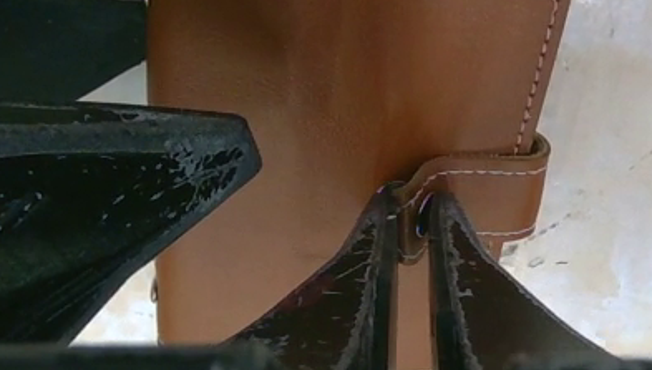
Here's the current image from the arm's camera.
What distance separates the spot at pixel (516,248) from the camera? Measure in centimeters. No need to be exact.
17 cm from the camera.
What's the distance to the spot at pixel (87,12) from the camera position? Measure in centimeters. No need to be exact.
Maybe 14 cm.
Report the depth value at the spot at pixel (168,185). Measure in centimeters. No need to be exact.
The depth is 12 cm.
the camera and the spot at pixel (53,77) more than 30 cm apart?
no
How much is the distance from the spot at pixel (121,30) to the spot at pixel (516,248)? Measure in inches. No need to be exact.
Just about 4 in.
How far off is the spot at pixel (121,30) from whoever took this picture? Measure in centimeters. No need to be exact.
14 cm from the camera.
